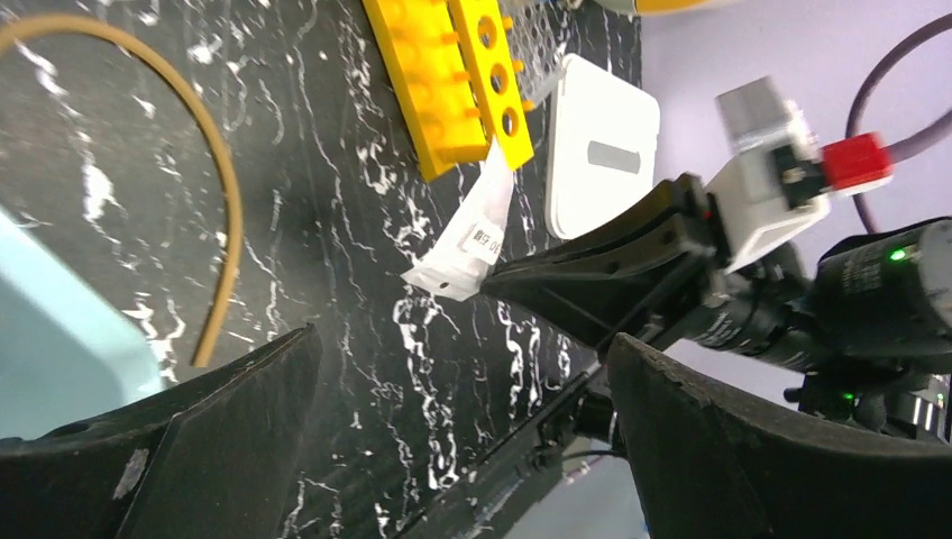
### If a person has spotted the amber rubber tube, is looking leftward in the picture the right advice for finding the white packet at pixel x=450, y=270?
No.

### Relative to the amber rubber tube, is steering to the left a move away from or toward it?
Toward.

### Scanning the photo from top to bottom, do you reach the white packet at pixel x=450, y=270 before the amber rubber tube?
No.

